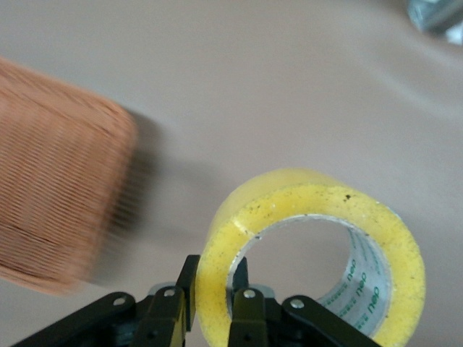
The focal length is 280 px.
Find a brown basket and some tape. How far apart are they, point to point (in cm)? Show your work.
Brown basket: at (68, 139), depth ≈ 38.1 cm
Tape: at (378, 294), depth ≈ 13.6 cm
Difference in the image plane ≈ 31.7 cm
Depth difference = 38.1 − 13.6 = 24.5 cm
Distance = √(difference in the image plane² + depth difference²) = √(31.7² + 24.5²) = 40.1 cm
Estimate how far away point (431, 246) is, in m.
0.39
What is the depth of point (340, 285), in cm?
17.3
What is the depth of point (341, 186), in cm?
12.1
